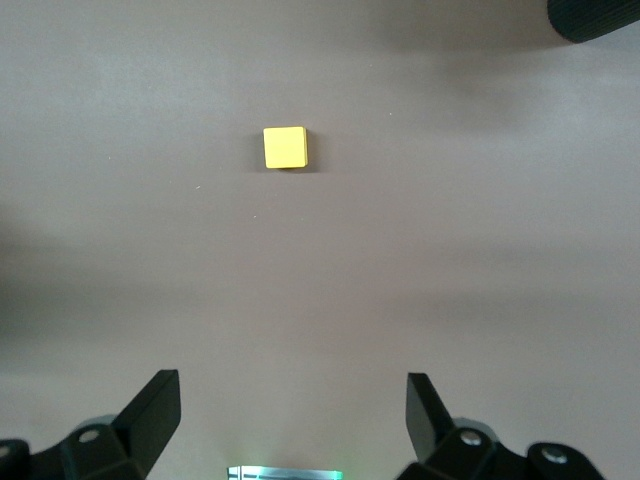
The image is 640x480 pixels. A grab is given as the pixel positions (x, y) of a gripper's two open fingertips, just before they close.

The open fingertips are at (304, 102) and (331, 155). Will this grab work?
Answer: No

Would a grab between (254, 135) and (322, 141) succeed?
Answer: Yes

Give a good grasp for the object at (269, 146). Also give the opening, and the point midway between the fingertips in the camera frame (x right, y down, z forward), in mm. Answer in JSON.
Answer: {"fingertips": [[261, 149], [315, 145]], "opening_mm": 71, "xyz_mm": [-45, -123, 509]}

